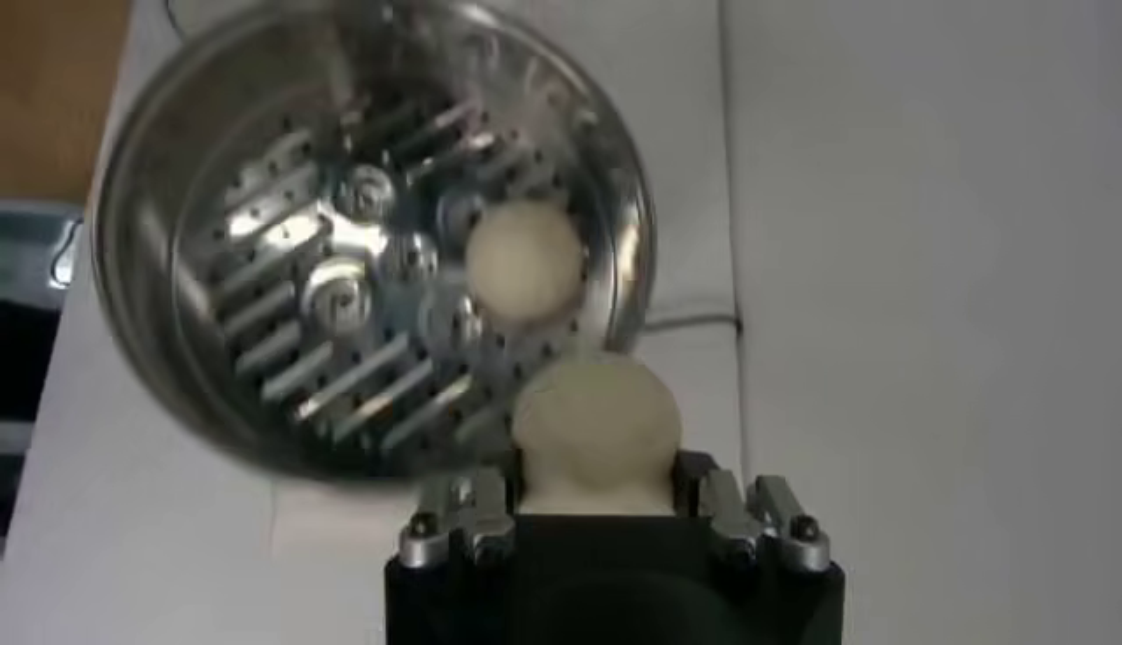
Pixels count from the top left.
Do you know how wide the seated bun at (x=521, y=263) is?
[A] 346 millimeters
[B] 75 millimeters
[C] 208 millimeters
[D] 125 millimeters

B

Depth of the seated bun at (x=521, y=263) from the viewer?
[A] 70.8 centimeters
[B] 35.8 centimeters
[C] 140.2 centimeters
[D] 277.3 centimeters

B

